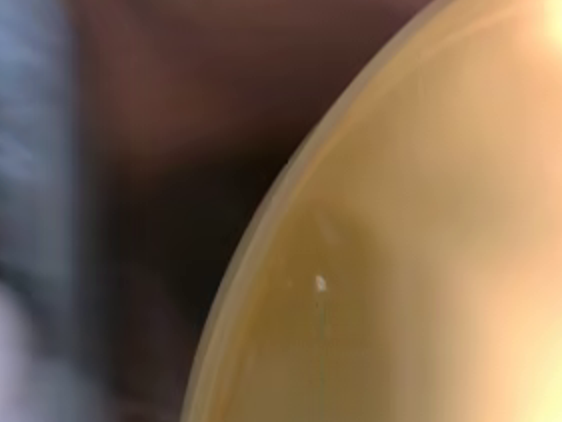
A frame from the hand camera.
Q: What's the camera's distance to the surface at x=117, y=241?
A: 31 cm
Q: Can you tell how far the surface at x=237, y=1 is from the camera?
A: 38 cm
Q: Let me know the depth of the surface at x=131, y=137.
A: 34 cm
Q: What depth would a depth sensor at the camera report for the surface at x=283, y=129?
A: 35 cm
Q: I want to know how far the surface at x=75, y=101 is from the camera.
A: 34 cm
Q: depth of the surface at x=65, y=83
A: 35 cm
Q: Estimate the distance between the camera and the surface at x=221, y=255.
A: 32 cm
